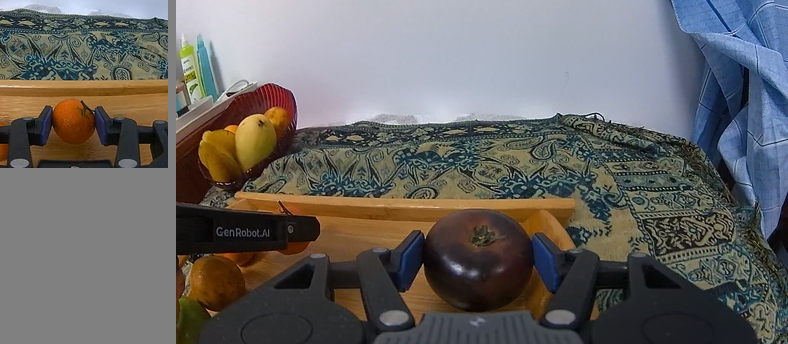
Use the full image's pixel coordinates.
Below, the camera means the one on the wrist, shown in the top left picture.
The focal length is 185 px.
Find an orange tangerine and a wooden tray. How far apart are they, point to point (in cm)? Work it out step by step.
Orange tangerine: pixel (73, 121), depth ~ 12.8 cm
Wooden tray: pixel (75, 86), depth ~ 21.6 cm
Difference across the image ~ 1.6 cm
Depth difference = 21.6 - 12.8 = 8.8 cm
Distance = sqrt(difference across the image**2 + depth difference**2) = sqrt(1.6**2 + 8.8**2) = 8.9 cm
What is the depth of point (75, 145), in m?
0.176
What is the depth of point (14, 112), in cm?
19.7
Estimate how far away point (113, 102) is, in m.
0.221
